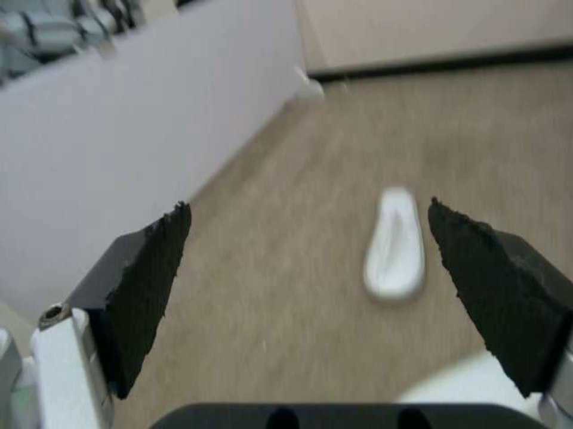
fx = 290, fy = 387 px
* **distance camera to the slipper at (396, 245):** 0.577 meters
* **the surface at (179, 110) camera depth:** 0.908 meters
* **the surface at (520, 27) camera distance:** 0.949 meters
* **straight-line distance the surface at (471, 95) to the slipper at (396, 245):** 0.636 meters
